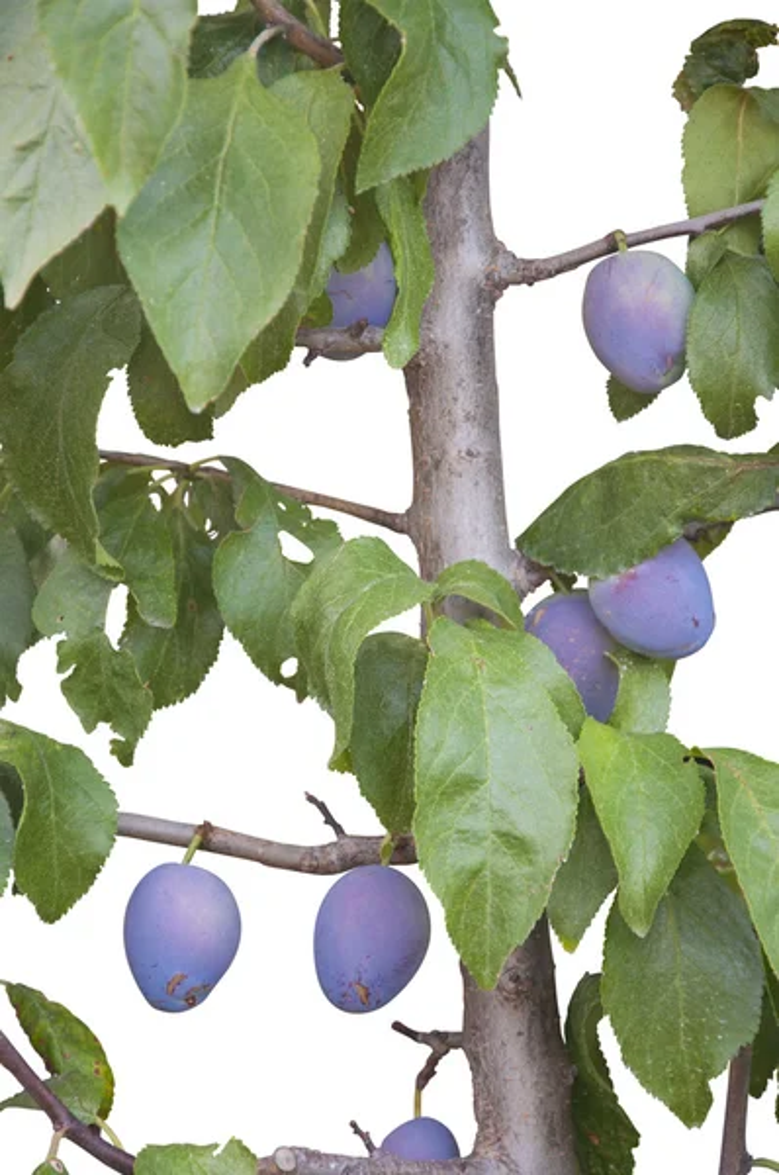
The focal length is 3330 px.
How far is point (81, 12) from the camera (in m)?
0.717
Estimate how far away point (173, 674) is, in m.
0.956
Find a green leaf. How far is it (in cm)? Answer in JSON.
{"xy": [490, 790], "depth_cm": 80.8}
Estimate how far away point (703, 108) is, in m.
0.944
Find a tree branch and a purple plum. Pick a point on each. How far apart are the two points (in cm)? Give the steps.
Tree branch: at (292, 492), depth ≈ 93.8 cm
Purple plum: at (181, 935), depth ≈ 90.9 cm
Difference in the image plane ≈ 12.5 cm
Depth difference = 93.8 − 90.9 = 2.9 cm
Total distance = √(difference in the image plane² + depth difference²) = √(12.5² + 2.9²) = 12.8 cm
